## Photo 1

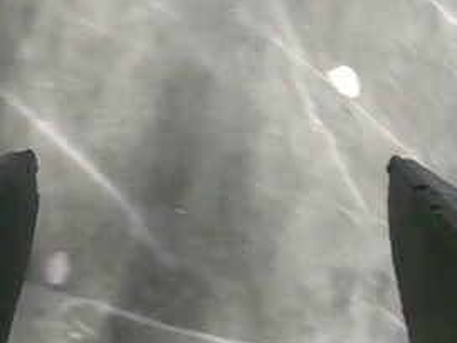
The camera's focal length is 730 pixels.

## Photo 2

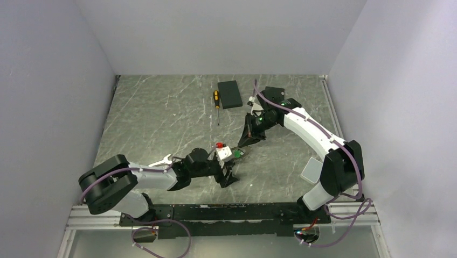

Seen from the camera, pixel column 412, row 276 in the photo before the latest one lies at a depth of 13 cm.
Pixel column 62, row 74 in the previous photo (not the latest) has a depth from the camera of 22 cm.
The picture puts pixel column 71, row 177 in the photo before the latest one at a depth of 21 cm.
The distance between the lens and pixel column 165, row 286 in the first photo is 21 cm.
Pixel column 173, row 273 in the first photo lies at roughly 21 cm from the camera.
